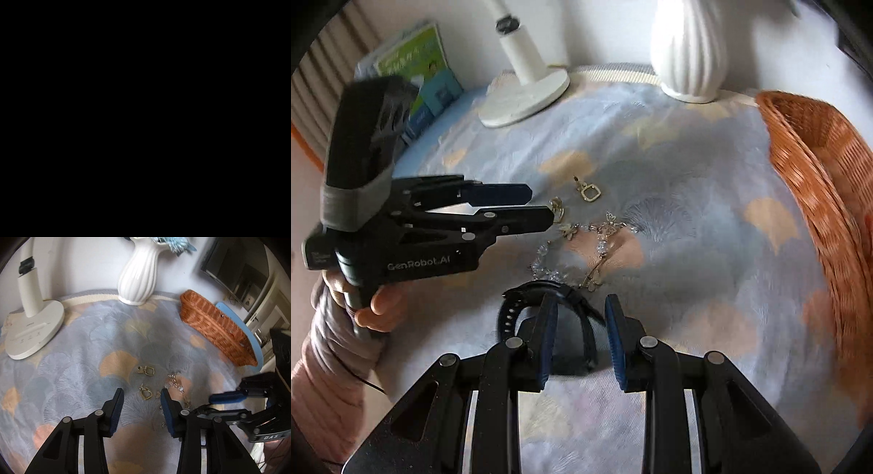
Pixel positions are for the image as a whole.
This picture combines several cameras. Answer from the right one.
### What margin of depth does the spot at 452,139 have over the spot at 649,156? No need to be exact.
Approximately 13 cm

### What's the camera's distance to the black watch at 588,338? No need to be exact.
Approximately 13 cm

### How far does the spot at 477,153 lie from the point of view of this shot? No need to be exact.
Approximately 26 cm

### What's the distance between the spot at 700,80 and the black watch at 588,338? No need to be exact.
Approximately 27 cm

